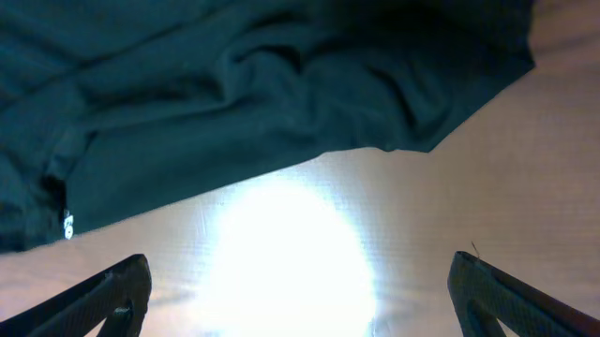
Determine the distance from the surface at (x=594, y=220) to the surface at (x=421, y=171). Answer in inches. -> 4.8 inches
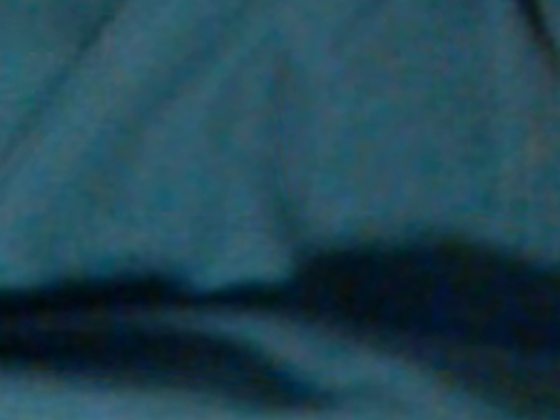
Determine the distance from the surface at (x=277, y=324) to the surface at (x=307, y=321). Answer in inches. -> 0.3 inches
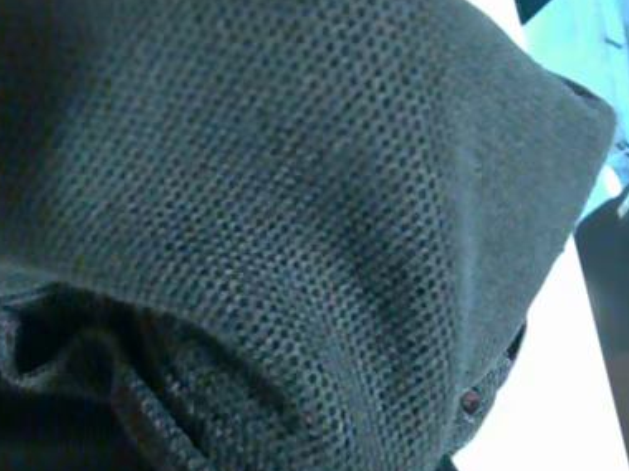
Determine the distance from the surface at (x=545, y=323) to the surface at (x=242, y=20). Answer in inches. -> 22.7 inches
